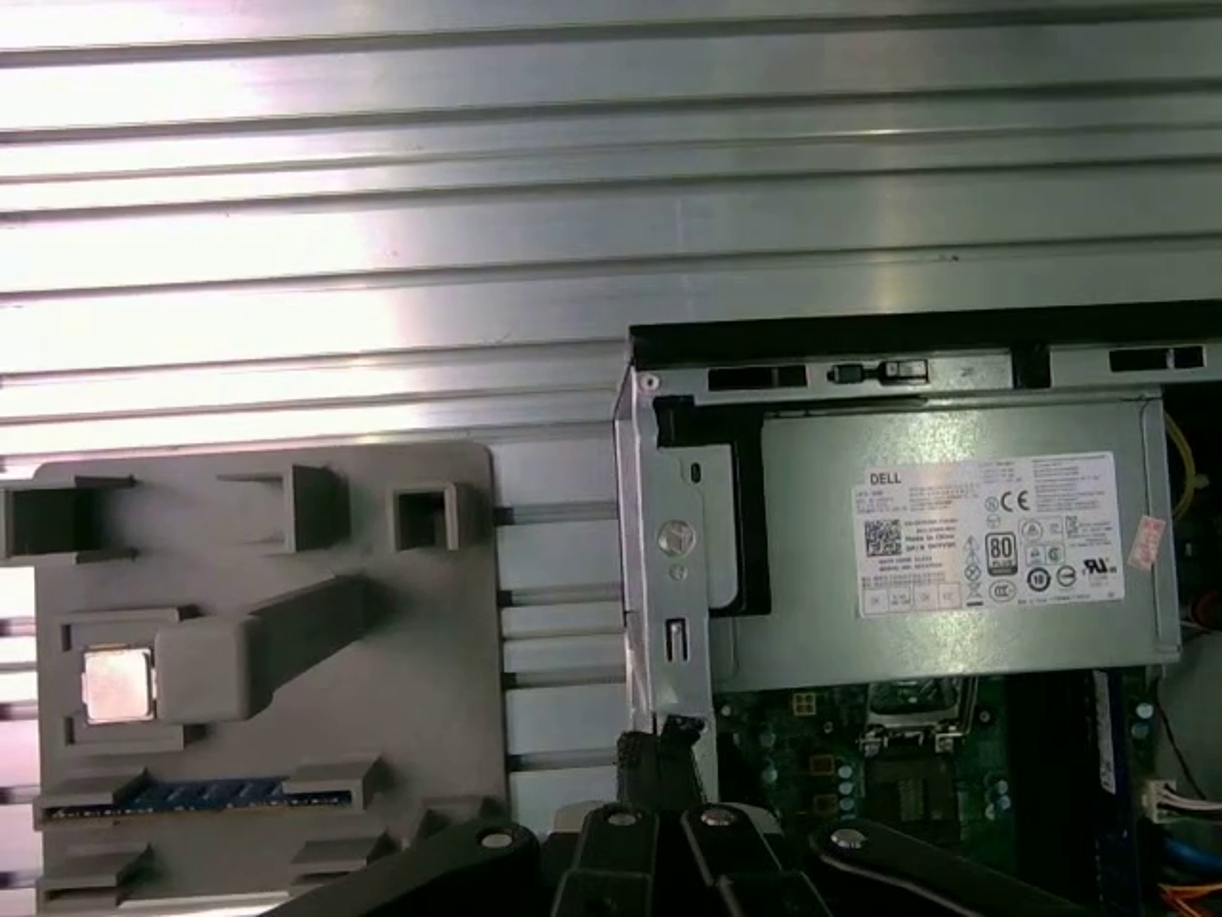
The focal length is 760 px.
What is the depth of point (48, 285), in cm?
37.1
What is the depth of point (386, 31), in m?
0.376
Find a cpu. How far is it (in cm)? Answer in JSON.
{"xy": [121, 684], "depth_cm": 34.4}
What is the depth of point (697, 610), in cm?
19.9
